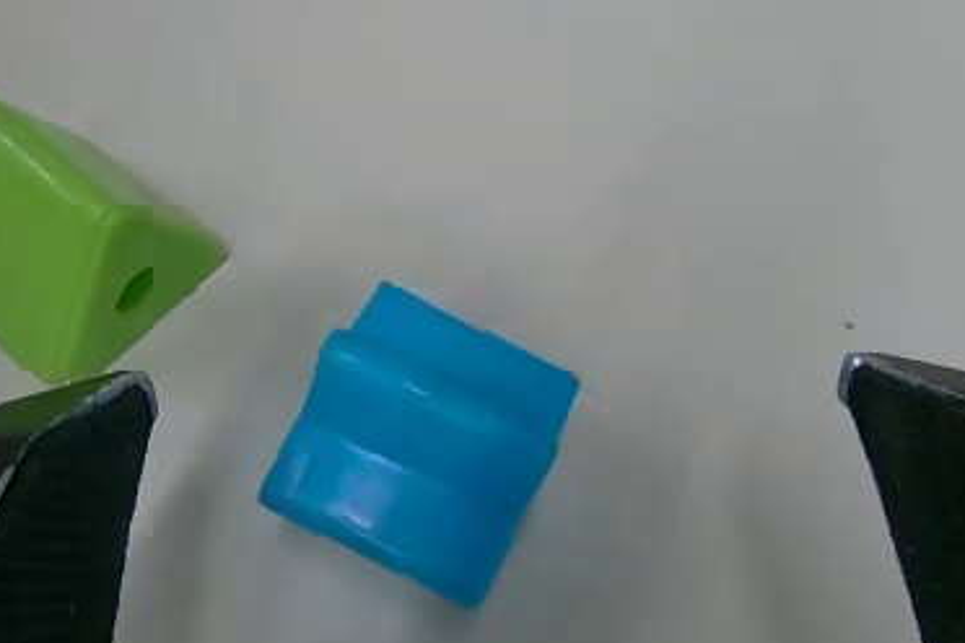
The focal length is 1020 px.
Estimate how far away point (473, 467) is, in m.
0.117
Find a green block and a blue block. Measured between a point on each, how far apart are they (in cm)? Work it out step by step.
Green block: pixel (58, 252), depth ≈ 12.7 cm
Blue block: pixel (416, 457), depth ≈ 11.8 cm
Offset in the image plane ≈ 5.1 cm
Depth offset = 12.7 - 11.8 = 0.9 cm
Distance = √(offset in the image plane² + depth offset²) = √(5.1² + 0.9²) = 5.2 cm
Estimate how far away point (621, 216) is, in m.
0.162
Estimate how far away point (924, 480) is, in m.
0.088
